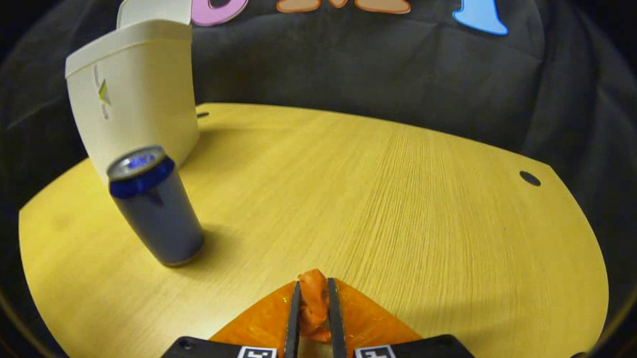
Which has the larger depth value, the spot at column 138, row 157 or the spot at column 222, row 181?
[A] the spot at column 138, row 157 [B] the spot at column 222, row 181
B
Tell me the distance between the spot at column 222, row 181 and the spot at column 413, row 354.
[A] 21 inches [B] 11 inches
B
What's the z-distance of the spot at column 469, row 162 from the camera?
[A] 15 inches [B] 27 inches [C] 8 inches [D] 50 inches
A
